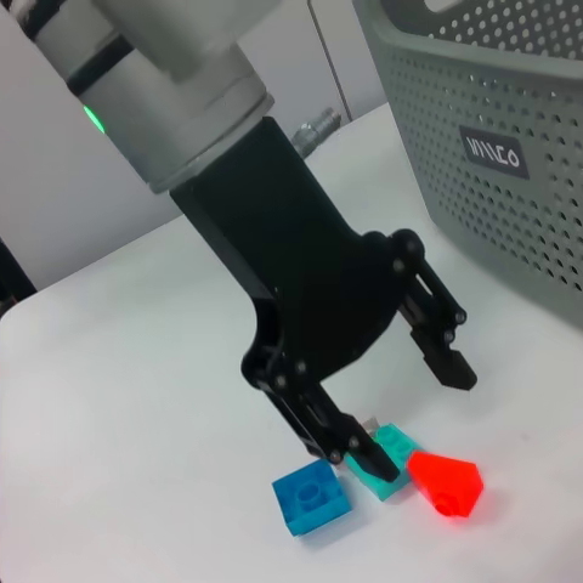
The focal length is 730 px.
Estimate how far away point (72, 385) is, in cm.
57.5
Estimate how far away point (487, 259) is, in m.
0.456
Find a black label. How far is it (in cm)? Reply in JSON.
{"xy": [498, 152], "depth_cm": 36.8}
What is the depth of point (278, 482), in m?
0.375
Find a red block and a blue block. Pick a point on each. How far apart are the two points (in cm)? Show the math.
Red block: pixel (450, 482), depth ≈ 32.7 cm
Blue block: pixel (312, 498), depth ≈ 35.8 cm
Difference across the image ≈ 6.1 cm
Depth difference = 35.8 − 32.7 = 3.1 cm
Distance = √(difference across the image² + depth difference²) = √(6.1² + 3.1²) = 6.8 cm
